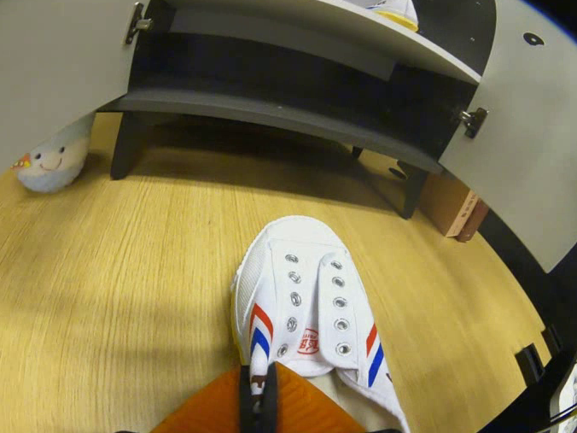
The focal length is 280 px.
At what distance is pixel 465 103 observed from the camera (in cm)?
34.1

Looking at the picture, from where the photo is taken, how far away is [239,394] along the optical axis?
92 mm

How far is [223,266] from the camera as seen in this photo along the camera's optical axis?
23.3 cm

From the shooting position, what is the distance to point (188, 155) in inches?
15.07

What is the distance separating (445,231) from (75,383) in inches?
22.16

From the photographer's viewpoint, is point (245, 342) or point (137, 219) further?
point (137, 219)

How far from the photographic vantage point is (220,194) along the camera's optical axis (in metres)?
0.322

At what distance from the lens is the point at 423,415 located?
0.159m

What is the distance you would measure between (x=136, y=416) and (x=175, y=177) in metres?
0.301

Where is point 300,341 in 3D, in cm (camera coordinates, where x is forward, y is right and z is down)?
(14.4, 0.8, 8.2)

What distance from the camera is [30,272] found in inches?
5.86

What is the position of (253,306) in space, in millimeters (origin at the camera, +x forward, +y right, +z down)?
(137, -18, 54)

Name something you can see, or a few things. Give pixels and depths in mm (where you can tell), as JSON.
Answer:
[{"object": "wooden floor", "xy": [68, 311], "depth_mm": 142}, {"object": "small plush toy", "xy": [50, 167]}, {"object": "white shoe", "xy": [311, 311], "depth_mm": 156}, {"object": "brown box", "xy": [454, 207], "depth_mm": 437}, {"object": "shoe cabinet", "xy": [273, 96]}]

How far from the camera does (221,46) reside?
1.301 ft

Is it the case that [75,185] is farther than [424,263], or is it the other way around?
[424,263]

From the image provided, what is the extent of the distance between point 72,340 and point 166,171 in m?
0.263

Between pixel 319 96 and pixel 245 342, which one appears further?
pixel 319 96

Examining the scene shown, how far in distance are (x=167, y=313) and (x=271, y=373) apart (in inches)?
4.24
